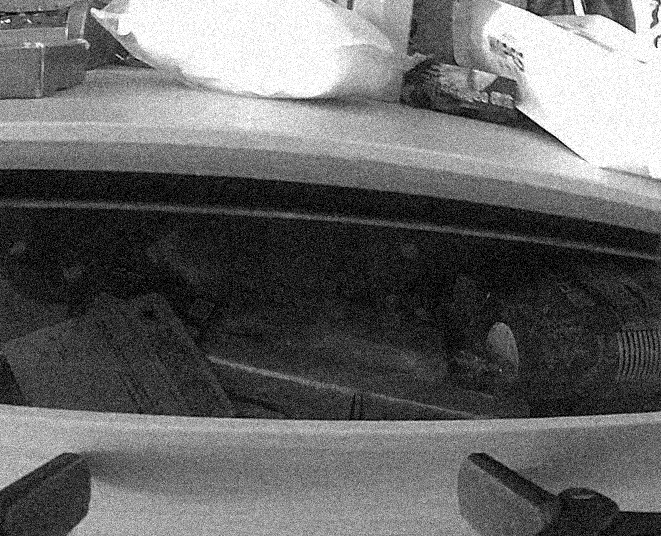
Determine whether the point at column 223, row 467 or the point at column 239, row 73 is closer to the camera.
point at column 223, row 467
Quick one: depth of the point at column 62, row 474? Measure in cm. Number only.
10.3
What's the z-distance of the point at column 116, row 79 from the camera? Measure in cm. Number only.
21.3
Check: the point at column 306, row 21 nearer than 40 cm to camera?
Yes
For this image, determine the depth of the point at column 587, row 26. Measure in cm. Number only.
30.3
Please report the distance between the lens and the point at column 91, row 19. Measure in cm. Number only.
26.3
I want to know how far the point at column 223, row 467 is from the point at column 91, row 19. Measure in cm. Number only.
24.8
